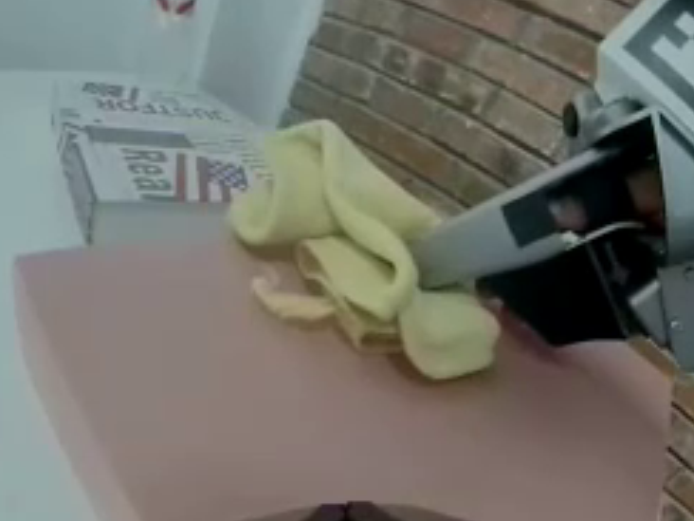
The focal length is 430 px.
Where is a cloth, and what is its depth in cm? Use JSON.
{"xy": [348, 223], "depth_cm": 18.3}
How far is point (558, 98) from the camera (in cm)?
52.1
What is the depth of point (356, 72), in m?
0.684
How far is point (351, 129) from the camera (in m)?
0.722
